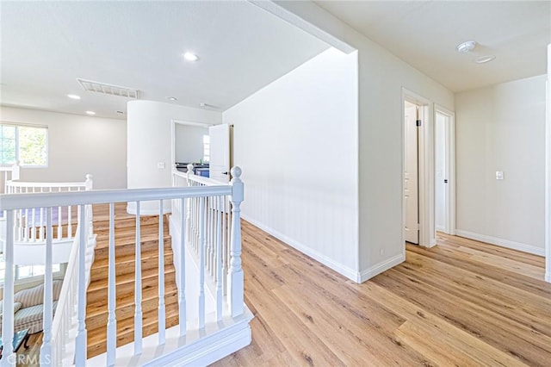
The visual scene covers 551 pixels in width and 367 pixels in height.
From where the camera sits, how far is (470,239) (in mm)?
3588

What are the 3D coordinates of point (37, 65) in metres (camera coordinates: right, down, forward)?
(-3.15, -1.56, 2.97)

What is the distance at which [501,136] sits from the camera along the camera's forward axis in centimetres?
329

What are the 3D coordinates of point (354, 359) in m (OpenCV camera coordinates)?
(0.48, 1.07, 1.36)

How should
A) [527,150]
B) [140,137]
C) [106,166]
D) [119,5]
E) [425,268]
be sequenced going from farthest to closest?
[106,166], [140,137], [527,150], [425,268], [119,5]

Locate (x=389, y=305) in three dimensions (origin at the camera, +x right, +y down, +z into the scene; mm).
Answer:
(958, 1023, 1887)

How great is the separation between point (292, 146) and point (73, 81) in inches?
142

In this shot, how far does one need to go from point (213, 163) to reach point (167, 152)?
0.99 m

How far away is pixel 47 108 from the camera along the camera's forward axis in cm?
538

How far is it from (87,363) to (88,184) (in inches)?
104

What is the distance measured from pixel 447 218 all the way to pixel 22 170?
9155 millimetres

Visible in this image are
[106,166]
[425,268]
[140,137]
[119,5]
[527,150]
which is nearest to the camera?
[119,5]

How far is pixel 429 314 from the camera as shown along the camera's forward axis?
5.82 ft

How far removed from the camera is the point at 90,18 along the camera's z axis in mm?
2039

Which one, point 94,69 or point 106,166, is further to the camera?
point 106,166

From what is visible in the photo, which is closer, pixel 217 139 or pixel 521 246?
pixel 521 246

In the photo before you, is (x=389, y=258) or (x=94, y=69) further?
(x=94, y=69)

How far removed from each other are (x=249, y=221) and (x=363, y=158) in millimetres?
2753

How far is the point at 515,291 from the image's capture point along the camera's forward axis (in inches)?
82.7

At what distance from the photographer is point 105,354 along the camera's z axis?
4.05 feet

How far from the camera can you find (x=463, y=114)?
3648 mm

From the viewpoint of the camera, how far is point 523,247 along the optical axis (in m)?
3.12

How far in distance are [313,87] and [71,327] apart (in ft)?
11.3
